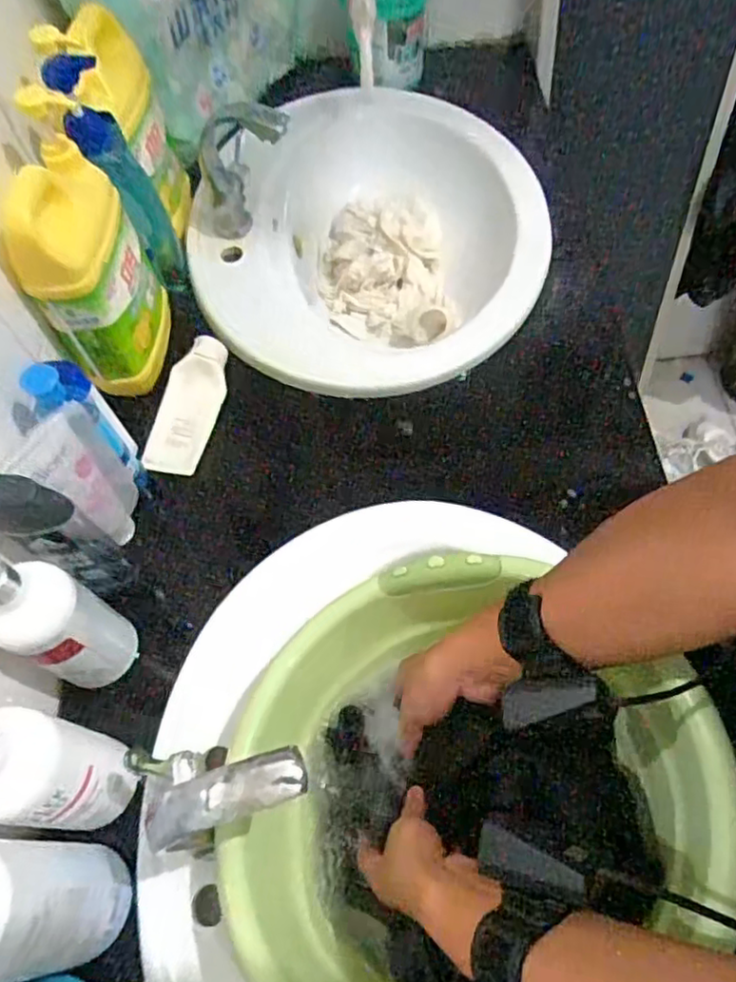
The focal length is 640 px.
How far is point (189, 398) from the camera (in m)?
0.68
